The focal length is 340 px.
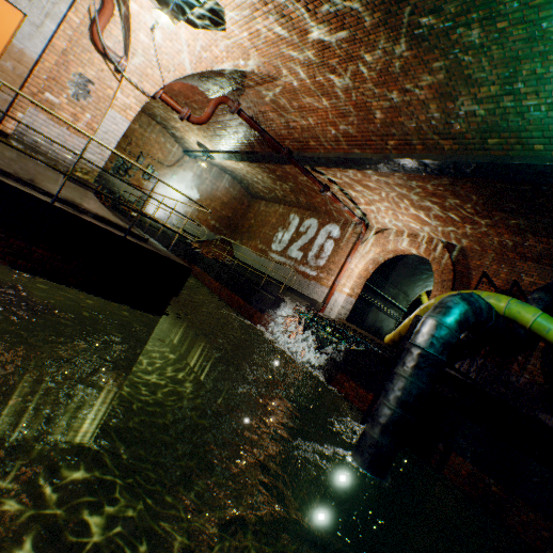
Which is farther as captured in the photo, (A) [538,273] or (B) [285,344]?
(B) [285,344]

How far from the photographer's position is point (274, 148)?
10.3m

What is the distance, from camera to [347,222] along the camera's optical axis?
14.7 meters

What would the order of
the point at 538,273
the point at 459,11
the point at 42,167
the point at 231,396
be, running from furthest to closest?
the point at 231,396 > the point at 538,273 > the point at 42,167 > the point at 459,11

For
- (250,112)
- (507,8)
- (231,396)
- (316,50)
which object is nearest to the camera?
(507,8)

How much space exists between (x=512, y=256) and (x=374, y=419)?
7286 mm

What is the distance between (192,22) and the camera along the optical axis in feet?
23.1

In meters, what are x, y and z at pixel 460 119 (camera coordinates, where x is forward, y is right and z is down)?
(5.66, 3.19, -2.72)

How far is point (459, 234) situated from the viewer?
10206 millimetres

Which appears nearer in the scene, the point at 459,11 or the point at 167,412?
the point at 459,11

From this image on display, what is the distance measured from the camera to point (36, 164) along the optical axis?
23.9ft

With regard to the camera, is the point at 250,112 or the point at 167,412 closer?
the point at 250,112

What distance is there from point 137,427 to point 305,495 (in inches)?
204

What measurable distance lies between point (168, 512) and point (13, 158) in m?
8.08

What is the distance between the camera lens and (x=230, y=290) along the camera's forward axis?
15.0m

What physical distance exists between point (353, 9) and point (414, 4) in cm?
94

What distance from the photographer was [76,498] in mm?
6804

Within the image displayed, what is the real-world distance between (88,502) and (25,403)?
7.37 feet

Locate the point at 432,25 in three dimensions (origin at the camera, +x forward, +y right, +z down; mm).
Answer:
(4518, 2164, -3467)

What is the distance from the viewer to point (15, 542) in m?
5.79

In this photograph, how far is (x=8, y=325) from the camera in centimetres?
618

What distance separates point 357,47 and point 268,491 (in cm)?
1052

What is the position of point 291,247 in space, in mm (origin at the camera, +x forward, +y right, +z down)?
(16820, 817, -1463)
